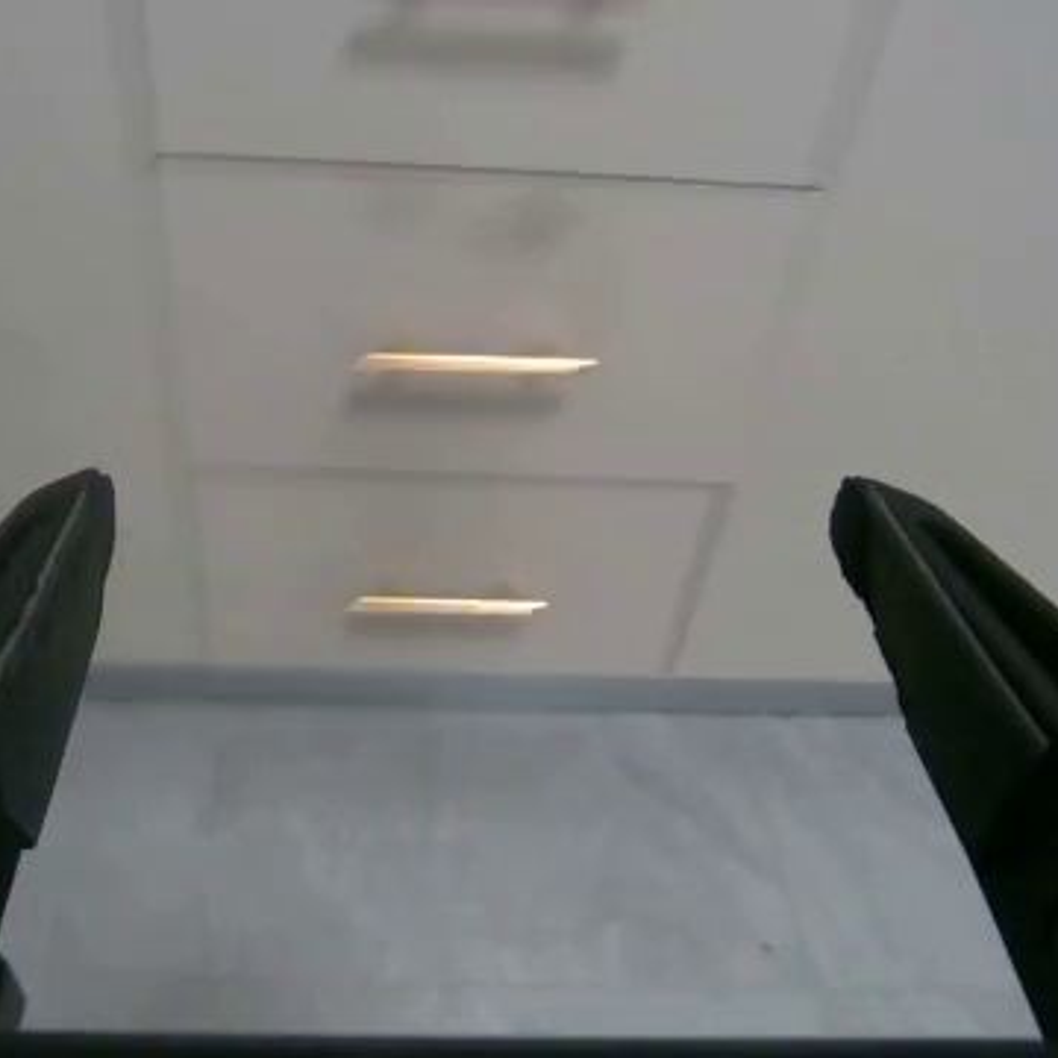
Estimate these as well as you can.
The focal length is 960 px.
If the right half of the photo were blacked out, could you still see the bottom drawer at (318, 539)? yes
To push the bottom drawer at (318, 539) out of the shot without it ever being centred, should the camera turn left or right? right
